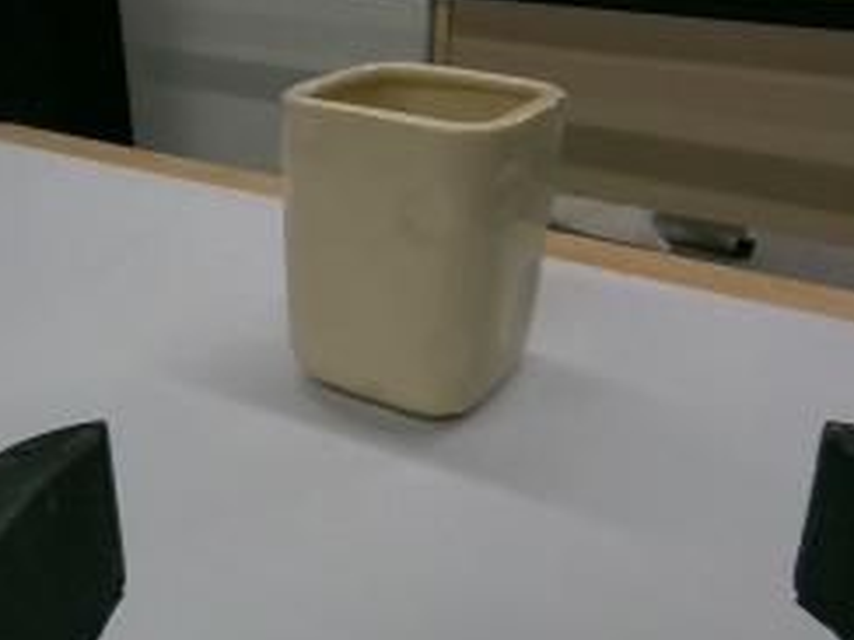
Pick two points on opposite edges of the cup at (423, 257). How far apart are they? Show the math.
True size ≈ 13.4 cm
Opposite edges: (423, 64), (423, 414)
Apparent size = 414 - 64 = 350 px
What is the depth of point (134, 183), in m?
0.505
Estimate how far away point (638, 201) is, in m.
1.414
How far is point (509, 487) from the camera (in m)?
0.252
